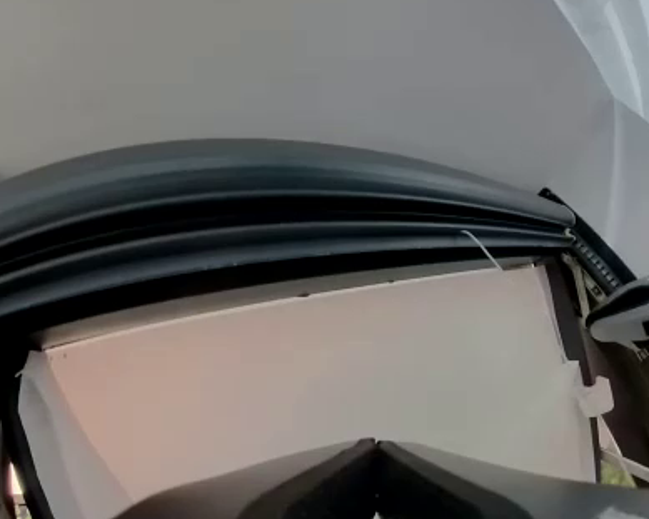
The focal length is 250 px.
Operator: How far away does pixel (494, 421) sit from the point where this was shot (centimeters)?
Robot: around 25.2 cm
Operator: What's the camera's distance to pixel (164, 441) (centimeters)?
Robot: around 16.3 cm
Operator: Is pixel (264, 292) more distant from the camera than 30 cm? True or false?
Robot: false
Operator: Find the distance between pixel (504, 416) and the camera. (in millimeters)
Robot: around 260 mm
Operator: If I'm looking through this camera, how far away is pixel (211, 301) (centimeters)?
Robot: around 20.0 cm
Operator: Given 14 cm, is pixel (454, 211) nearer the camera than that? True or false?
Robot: false
